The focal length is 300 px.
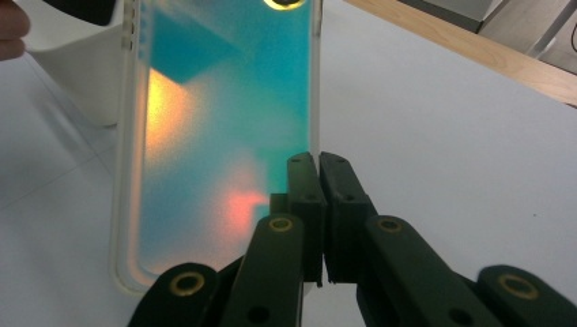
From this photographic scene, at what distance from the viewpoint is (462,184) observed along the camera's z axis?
259 mm

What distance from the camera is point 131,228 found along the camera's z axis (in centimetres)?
9.5

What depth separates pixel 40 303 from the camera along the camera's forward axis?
204mm

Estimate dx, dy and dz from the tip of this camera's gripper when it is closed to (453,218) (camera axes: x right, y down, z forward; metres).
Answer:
(0.127, 0.039, 0.128)

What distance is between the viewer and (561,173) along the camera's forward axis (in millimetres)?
264

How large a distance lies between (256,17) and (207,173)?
2.46 inches

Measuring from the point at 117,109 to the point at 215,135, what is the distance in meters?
0.23

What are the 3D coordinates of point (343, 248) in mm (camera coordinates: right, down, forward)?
(13, 21, 72)

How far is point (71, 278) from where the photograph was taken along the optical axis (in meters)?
0.21

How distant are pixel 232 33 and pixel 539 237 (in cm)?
27.1

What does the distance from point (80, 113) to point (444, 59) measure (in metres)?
0.42

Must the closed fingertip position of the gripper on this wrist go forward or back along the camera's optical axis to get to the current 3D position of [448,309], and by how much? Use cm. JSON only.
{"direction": "back", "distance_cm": 6.7}

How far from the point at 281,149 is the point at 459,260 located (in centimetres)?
19.0

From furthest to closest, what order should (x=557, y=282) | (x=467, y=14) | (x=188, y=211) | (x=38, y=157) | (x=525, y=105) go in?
(x=467, y=14), (x=525, y=105), (x=38, y=157), (x=557, y=282), (x=188, y=211)

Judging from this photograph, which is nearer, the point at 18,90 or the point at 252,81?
the point at 252,81

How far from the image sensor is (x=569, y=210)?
0.24m

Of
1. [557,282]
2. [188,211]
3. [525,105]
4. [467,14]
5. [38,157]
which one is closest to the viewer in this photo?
[188,211]

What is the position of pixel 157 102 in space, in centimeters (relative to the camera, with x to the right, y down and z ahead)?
(-4.5, -2.1, 10.2)

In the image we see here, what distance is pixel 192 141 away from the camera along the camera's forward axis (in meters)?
0.10

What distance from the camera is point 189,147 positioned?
0.10m

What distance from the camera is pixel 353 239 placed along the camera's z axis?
72mm

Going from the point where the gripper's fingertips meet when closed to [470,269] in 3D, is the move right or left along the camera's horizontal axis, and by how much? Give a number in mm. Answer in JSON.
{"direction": "right", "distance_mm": 126}

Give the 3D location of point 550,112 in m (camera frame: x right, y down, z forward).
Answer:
(0.276, -0.053, 0.309)

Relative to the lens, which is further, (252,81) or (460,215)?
(460,215)

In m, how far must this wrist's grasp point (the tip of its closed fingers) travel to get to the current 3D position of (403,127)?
0.22

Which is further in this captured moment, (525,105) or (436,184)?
(525,105)

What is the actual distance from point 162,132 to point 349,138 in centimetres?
21.5
